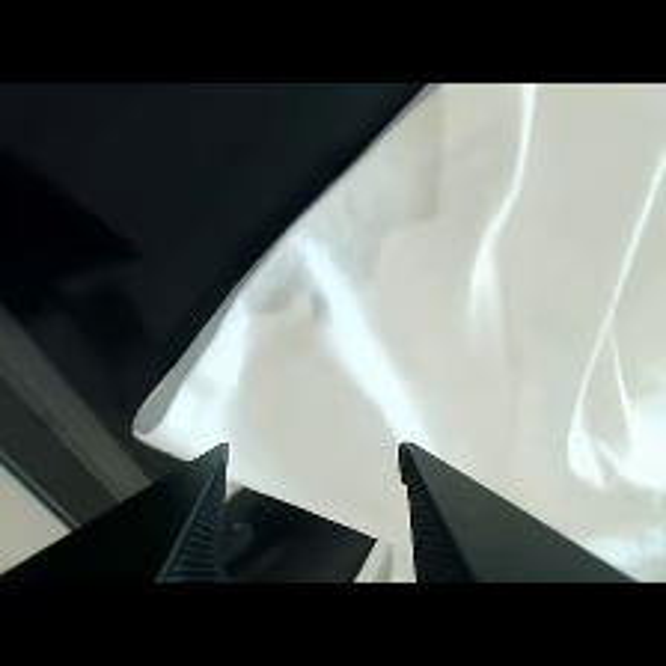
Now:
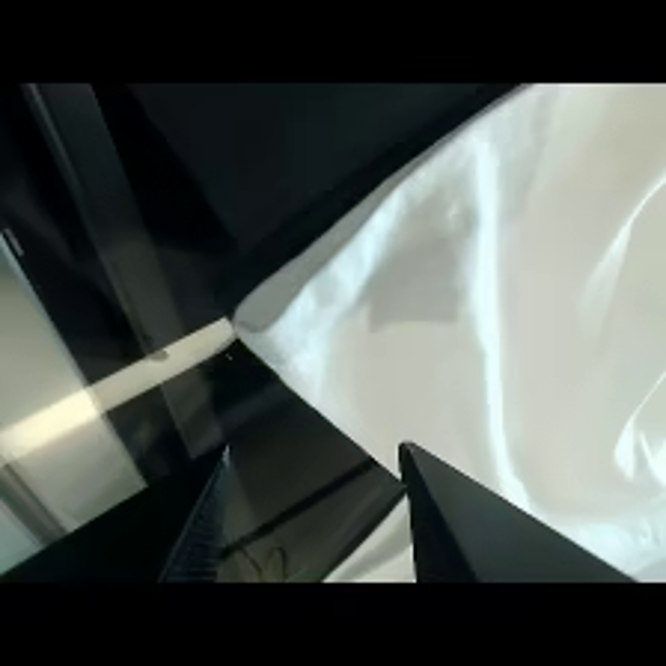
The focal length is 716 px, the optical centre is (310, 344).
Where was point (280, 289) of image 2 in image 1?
[162, 396]
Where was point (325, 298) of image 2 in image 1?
[205, 395]
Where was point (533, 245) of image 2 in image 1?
[399, 304]
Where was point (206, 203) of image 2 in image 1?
[83, 345]
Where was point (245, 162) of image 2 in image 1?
[104, 308]
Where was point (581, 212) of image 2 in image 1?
[434, 267]
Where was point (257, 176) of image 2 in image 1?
[119, 316]
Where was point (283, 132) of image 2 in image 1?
[128, 278]
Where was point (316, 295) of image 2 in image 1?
[195, 394]
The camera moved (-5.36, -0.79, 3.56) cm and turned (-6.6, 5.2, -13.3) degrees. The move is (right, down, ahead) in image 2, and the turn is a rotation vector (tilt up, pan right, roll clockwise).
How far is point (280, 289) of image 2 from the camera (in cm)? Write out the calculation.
Match in image 1: (162, 396)
Lens distortion: small
Without the rotation = (162, 396) rotated by (6.6, -5.2, 13.3) degrees = (94, 270)
Disparity in x = 94 - 280 = -186 px
Pixels from centre = 94 - 310 = -216 px
Depth = (focal length * move right - pixels from centre * move ahead) / disparity = (716 * (-5.36) - (-216) * 3.56) / (-186) = (-3837.76 - (-768.96)) / (-186) = -3068.8 / (-186) = 16.5 cm
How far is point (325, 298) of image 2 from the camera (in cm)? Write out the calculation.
Match in image 1: (205, 395)
Lens distortion: small
Without the rotation = (205, 395) rotated by (6.6, -5.2, 13.3) degrees = (138, 280)
Disparity in x = 138 - 325 = -187 px
Pixels from centre = 138 - 310 = -172 px
Depth = (focal length * move right - pixels from centre * move ahead) / disparity = (716 * (-5.36) - (-172) * 3.56) / (-187) = (-3837.76 - (-612.32)) / (-187) = -3225.44 / (-187) = 17.2 cm
